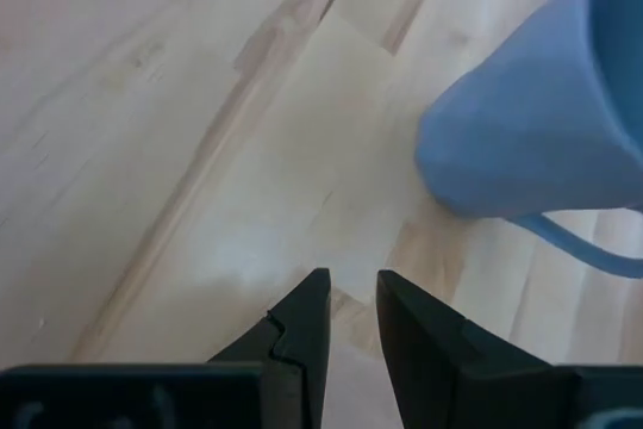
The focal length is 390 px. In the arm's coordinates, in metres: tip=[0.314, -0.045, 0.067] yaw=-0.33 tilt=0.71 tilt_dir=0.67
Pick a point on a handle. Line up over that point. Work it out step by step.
Handle: at (624, 268)
Where the gripper would land: (280, 294)
Error right in the image ≈ 0.130 m
Error up in the image ≈ 0.010 m
Image right, in the arm's axes = (cos(yaw), sin(yaw)) = (cos(-0.33), sin(-0.33)) = (0.946, -0.324)
Image up, in the arm's axes = (-sin(yaw), cos(yaw)) = (0.324, 0.946)
Move = error right × image right + error up × image up = 0.130 × (0.946, -0.324) + 0.010 × (0.324, 0.946) = (0.126, -0.033) m
New position = tip + move = (0.314, -0.045) + (0.126, -0.033) = (0.440, -0.078) m
Length of the move = √(0.126² + (-0.033)²) = 0.130 m
Already lined up (within 0.02 m)? 0.130 ≥ 0.02, so no
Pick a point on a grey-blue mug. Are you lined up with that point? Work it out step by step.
Grey-blue mug: at (559, 131)
Where the gripper would land: (280, 294)
Error right in the image ≈ 0.065 m
Error up in the image ≈ 0.050 m
Image right, in the arm's axes = (cos(yaw), sin(yaw)) = (cos(-0.33), sin(-0.33)) = (0.946, -0.324)
Image up, in the arm's axes = (-sin(yaw), cos(yaw)) = (0.324, 0.946)
Move = error right × image right + error up × image up = 0.065 × (0.946, -0.324) + 0.050 × (0.324, 0.946) = (0.078, 0.026) m
New position = tip + move = (0.314, -0.045) + (0.078, 0.026) = (0.392, -0.019) m
Length of the move = √(0.078² + 0.026²) = 0.082 m
Lined up (within 0.02 m)? 0.082 ≥ 0.02, so no
